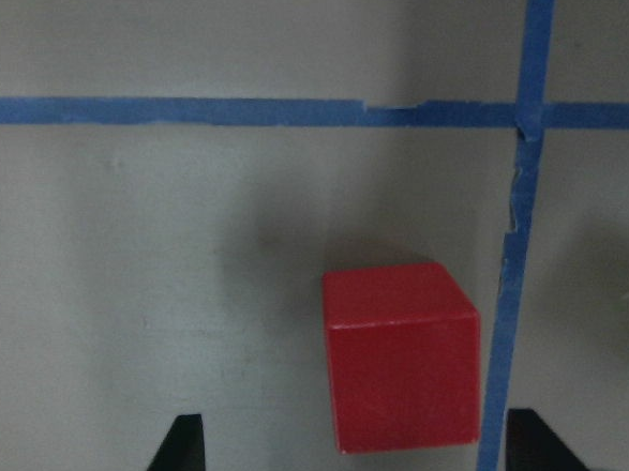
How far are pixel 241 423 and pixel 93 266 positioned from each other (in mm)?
94

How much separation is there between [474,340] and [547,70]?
104 millimetres

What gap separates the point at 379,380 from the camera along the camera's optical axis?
0.158m

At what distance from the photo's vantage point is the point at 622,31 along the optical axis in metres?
0.180

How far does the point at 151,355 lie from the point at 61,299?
0.141 ft

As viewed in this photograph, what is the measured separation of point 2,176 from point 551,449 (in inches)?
7.97

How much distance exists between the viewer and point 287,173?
0.191 metres

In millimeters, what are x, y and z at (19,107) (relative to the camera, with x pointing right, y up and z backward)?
(-107, 47, -181)

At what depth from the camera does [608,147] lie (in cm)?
19.1

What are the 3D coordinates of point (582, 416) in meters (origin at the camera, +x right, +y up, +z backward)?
(0.122, -0.082, -0.224)

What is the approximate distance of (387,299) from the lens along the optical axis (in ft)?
0.559

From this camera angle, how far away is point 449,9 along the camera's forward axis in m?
0.176

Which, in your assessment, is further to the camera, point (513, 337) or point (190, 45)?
point (513, 337)

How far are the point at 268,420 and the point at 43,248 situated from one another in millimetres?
119

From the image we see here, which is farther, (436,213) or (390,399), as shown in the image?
(436,213)

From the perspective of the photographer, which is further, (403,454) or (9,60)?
(403,454)

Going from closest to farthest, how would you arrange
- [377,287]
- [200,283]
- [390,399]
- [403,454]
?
[390,399]
[377,287]
[200,283]
[403,454]

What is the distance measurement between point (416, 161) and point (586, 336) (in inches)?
4.27

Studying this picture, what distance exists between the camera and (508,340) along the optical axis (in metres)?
0.212

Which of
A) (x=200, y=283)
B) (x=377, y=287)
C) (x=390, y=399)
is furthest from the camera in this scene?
(x=200, y=283)

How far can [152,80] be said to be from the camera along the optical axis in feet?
0.591

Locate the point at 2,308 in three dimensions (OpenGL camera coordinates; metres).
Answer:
(-0.128, -0.030, -0.202)

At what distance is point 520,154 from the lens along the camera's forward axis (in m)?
0.191
